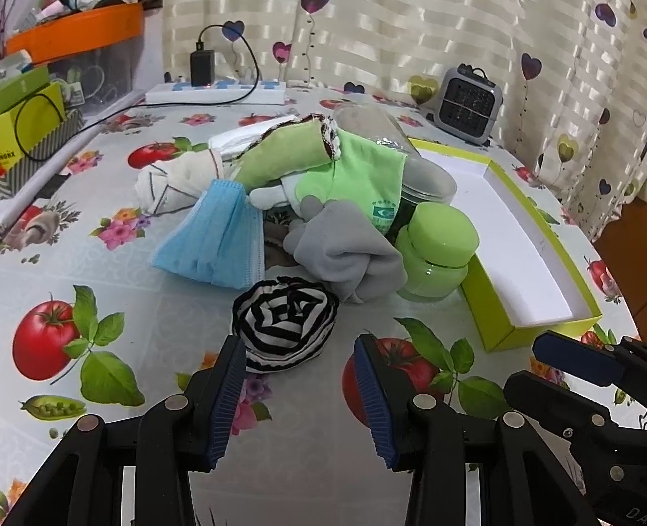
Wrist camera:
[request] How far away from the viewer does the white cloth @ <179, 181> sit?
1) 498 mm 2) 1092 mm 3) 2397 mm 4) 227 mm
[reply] 4)
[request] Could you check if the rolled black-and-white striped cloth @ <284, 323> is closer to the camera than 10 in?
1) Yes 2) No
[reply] 1)
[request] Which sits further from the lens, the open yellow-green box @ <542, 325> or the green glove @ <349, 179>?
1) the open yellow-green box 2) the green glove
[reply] 2)
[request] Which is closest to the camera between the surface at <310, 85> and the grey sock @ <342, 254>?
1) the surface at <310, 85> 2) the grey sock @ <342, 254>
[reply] 2)
